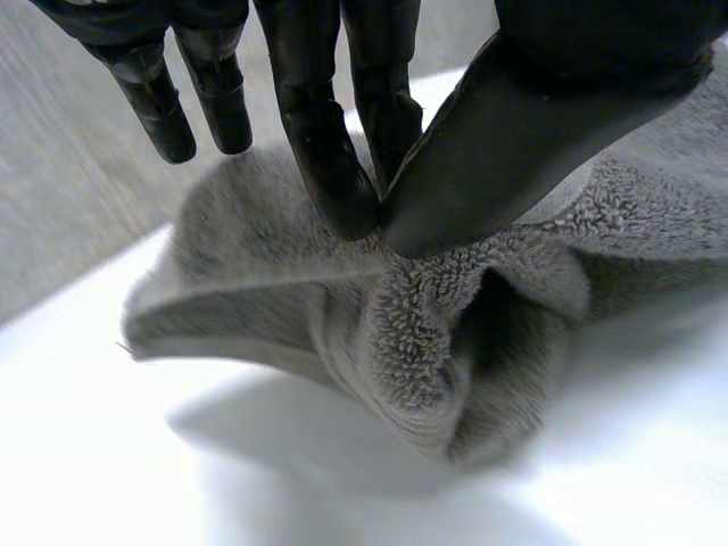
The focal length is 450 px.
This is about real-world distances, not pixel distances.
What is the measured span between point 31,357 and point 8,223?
0.223 m

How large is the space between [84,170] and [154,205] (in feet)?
0.344

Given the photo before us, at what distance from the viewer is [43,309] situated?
586 mm

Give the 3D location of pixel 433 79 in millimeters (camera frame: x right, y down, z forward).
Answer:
(140, -401, 901)

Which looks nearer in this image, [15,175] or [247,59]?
[15,175]

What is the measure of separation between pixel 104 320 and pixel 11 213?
23.4cm

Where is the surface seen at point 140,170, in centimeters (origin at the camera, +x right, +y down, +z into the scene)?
(-34.5, -16.4, 68.2)

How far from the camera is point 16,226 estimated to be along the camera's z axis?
0.589 metres

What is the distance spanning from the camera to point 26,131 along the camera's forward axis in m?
0.583

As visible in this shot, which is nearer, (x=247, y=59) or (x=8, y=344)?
(x=8, y=344)

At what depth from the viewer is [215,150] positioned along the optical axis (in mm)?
756

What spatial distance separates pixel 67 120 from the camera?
611mm

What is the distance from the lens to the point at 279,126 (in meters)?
0.832

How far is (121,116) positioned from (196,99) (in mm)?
121

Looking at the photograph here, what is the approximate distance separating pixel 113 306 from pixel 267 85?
1.605 feet

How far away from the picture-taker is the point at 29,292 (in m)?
0.607

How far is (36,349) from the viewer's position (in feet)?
1.589

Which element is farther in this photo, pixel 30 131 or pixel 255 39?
pixel 255 39

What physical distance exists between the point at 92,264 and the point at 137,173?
0.152 meters

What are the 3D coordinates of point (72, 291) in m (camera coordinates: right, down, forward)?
(-0.403, 0.020, 0.609)

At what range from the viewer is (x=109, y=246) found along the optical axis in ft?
2.192
